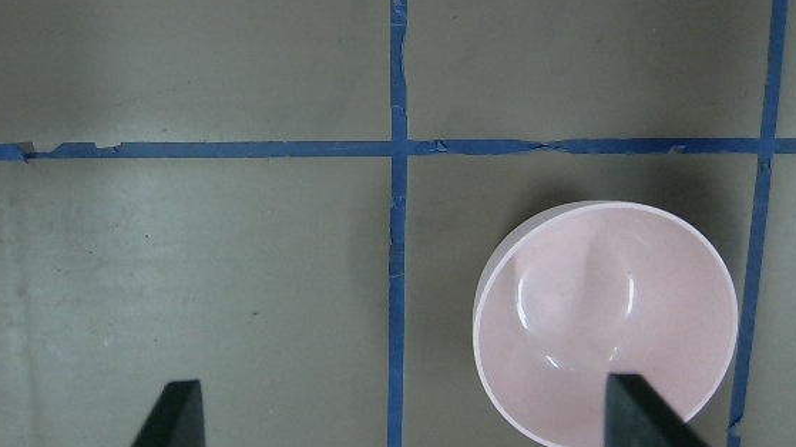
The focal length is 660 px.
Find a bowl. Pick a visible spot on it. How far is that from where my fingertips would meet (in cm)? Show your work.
Where the fingertips would meet: pixel (400, 396), depth ≈ 16.0 cm
Bowl: pixel (603, 325), depth ≈ 43.2 cm
Forward = object depth − fingertip depth = 43.2 − 16.0 = 27.2 cm
Right of the fingertips ≈ 15.1 cm
Down from the fingertips ≈ 5.6 cm
Total distance = √(forward² + right² + down²) = √(27.2² + 15.1² + 5.6²) = 31.6 cm
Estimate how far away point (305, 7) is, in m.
0.398
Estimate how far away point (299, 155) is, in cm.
41.3
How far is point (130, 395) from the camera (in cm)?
43.6
